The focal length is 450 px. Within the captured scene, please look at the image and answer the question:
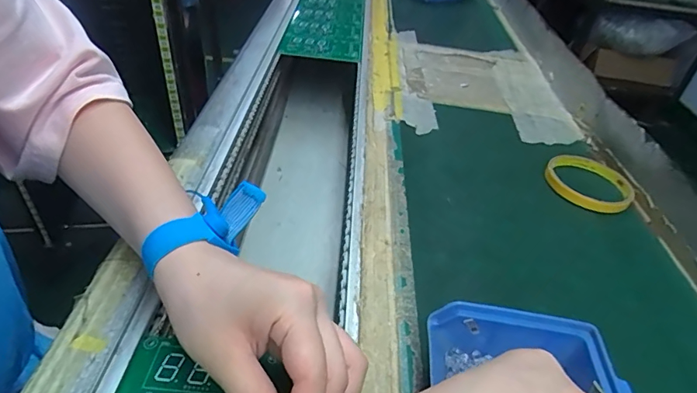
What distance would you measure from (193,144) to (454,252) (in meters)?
0.267

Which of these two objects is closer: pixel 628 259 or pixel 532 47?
pixel 628 259

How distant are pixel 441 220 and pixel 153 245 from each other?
23.2 centimetres

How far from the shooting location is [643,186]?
436mm

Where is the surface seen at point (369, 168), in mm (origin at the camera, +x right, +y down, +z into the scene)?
(20, -28, 443)

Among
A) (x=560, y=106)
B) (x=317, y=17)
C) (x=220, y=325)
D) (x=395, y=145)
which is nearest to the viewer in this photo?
(x=220, y=325)

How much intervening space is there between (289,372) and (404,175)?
0.260m

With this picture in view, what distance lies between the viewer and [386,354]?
0.278 m

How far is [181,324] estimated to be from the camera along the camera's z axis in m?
0.227

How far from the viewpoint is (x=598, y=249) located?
37.9 cm

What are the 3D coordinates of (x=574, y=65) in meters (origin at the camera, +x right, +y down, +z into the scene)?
(0.317, -0.183, 0.624)

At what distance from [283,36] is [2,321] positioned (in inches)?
22.91

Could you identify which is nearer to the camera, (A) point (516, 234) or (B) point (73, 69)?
(B) point (73, 69)

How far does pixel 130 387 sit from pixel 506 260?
276mm

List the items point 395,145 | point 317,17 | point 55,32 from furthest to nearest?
point 317,17 > point 395,145 > point 55,32

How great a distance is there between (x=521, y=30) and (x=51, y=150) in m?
0.854

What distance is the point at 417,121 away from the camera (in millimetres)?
526

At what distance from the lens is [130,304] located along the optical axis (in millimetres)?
290

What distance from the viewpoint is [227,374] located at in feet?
0.709

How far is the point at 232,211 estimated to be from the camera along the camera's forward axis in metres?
0.276

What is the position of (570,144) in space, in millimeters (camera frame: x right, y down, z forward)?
(261, -61, 525)

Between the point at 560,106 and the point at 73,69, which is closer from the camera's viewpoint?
the point at 73,69

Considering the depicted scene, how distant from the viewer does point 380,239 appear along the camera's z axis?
1.175ft
